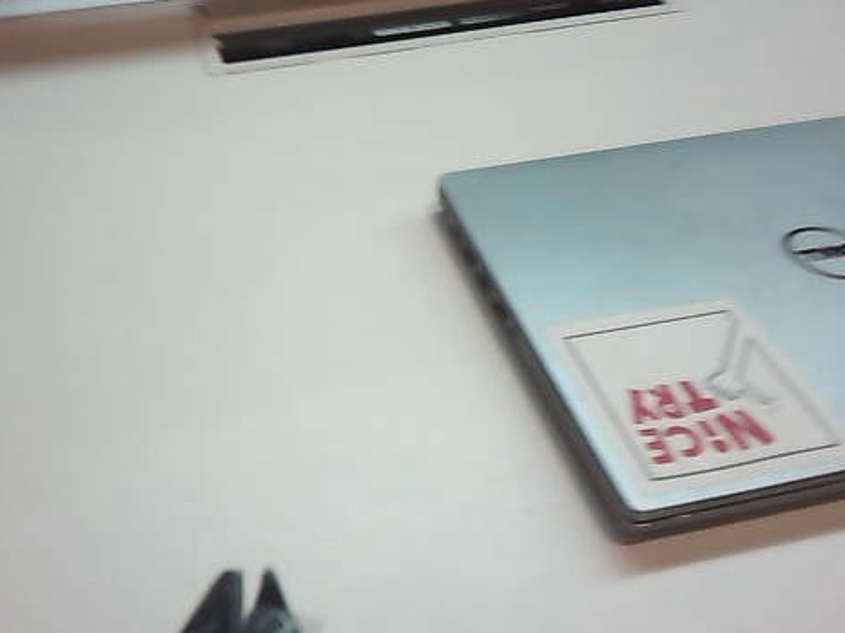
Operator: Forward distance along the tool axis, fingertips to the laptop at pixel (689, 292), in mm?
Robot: approx. 265mm
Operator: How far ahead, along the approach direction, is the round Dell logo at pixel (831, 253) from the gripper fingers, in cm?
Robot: approx. 29.3cm
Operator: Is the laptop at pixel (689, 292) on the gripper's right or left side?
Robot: right
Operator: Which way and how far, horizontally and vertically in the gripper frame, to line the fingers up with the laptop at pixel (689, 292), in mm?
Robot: 172mm to the right; 113mm down
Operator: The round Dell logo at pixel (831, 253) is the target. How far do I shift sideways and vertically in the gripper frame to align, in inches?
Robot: 9.8in to the right; 4.2in down
